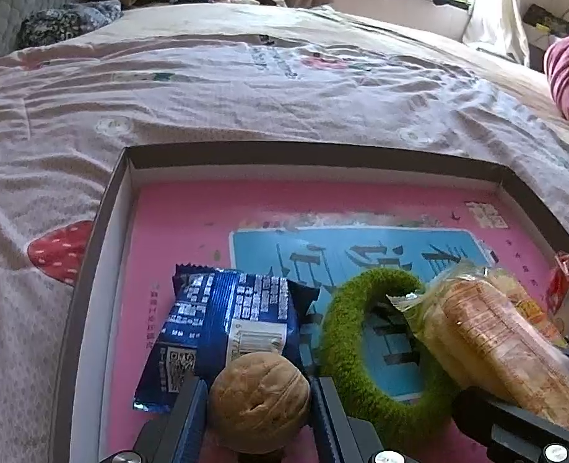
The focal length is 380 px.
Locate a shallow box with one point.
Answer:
(95, 249)

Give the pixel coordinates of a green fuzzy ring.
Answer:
(349, 361)

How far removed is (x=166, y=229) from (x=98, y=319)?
0.076 m

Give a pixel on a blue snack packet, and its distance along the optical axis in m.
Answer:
(225, 323), 0.142 m

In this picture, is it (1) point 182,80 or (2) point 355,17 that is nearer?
(1) point 182,80

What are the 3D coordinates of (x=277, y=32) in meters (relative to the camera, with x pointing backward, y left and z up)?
(-0.809, 0.011, 0.467)

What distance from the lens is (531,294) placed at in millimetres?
212

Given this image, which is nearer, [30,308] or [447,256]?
[30,308]

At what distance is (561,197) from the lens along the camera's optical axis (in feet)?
1.066

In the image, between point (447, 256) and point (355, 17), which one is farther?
point (355, 17)

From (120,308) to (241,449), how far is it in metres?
0.098

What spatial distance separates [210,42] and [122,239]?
0.485 m

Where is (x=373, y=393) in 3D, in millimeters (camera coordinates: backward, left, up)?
(-129, -33, -58)

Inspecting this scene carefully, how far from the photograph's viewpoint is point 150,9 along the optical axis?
1.129m

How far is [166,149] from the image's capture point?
238 millimetres

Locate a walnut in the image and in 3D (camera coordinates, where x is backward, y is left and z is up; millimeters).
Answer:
(259, 401), at (-104, 7, -49)

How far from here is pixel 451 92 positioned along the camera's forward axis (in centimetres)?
51.4

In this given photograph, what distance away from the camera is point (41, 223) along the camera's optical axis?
8.22 inches

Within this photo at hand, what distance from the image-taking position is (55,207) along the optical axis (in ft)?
0.725

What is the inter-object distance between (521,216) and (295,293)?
21.9cm

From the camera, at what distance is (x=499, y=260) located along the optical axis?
233 millimetres
